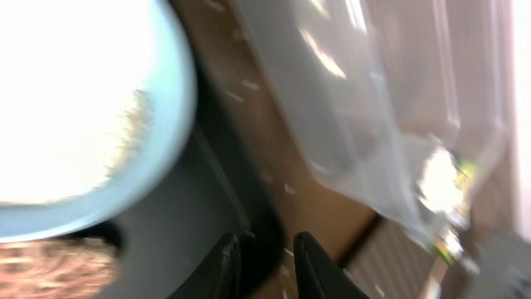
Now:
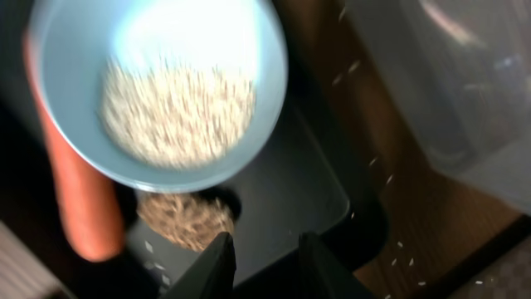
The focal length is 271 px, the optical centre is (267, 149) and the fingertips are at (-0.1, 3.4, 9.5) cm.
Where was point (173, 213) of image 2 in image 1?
[27, 267]
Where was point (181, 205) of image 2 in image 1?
[39, 253]
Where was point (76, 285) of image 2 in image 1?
out of view
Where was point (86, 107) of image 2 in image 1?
out of view
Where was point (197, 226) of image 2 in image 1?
[65, 277]
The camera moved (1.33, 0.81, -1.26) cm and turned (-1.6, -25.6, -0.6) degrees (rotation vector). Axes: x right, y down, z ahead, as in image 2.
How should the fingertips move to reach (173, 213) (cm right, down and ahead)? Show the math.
Same point in image 1: (27, 267)
Lens distortion: small
Without the rotation = (27, 267) rotated by (1.6, 25.6, 0.6) degrees = (190, 232)
Shift in y = 232 − 213 = 19 px
Pixels from centre = 232 − 149 = 83 px
Depth = (focal length × move down − pixels from centre × move ahead) / shift = (271 × 0.81 − 83 × (-1.26)) / 19 = (219.51 − (-104.58)) / 19 = 324.09 / 19 = 17.1 cm
Right of the camera = (x − centre x) × depth / focal length = (173 − 267) × 17.1 / 271 = -5.9 cm
Down from the camera = (y − centre y) × depth / focal length = (213 − 149) × 17.1 / 271 = 4.0 cm
From the fingertips = (right, down, depth) − fingertips = (-5.9, 4.0, 17.1) − (-0.1, 3.4, 9.5) = (-5.8, 0.6, 7.6) cm
Between the fingers? no
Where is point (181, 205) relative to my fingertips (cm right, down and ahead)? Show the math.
Same point in image 1: (39, 253)
Lens distortion: small, but the shift is too small to rely on once the turn is undone
Depth by eye ≈ 17.7 cm
Right of the camera = (x − centre x) × depth / focal length = (181 − 267) × 17.7 / 271 = -5.6 cm
Down from the camera = (y − centre y) × depth / focal length = (205 − 149) × 17.7 / 271 = 3.7 cm
From the fingertips = (right, down, depth) − fingertips = (-5.6, 3.7, 17.7) − (-0.1, 3.4, 9.5) = (-5.5, 0.3, 8.2) cm
Between the fingers? no
